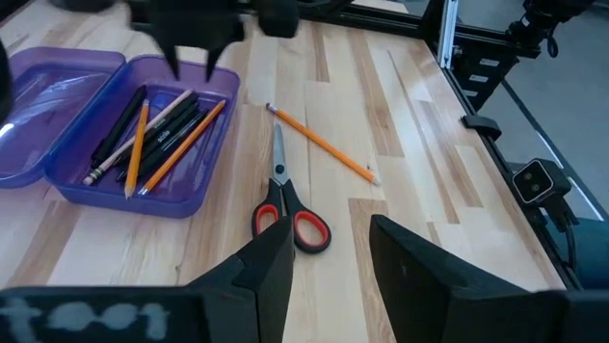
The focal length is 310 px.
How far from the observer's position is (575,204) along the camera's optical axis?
5.644 feet

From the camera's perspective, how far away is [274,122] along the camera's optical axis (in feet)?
1.369

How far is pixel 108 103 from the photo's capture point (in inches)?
14.07

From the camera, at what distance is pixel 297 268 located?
291 millimetres

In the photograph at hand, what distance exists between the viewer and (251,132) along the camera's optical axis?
0.398 meters

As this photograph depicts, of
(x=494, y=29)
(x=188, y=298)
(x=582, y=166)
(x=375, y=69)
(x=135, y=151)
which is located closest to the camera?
(x=188, y=298)

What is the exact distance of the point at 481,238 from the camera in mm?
352

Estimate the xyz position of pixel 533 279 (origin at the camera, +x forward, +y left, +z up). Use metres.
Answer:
(0.328, -0.245, -0.116)

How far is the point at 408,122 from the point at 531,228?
0.211 meters

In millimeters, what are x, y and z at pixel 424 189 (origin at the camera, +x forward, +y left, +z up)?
(387, -149, -22)

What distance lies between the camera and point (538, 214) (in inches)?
14.99

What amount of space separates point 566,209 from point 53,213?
53.2 cm

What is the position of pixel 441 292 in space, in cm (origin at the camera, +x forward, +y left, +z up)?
(6.2, -2.7, -2.4)

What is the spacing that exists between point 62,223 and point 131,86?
0.192 m

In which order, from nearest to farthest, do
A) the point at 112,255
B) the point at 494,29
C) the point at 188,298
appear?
the point at 188,298, the point at 112,255, the point at 494,29

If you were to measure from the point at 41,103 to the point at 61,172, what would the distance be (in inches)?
5.37

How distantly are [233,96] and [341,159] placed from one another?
16.1 cm

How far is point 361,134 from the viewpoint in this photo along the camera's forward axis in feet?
1.426

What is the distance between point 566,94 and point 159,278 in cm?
333.2

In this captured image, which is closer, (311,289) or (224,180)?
(311,289)

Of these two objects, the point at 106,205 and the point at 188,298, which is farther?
the point at 106,205

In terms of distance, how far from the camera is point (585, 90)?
2.695 metres

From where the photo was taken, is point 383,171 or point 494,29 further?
point 494,29
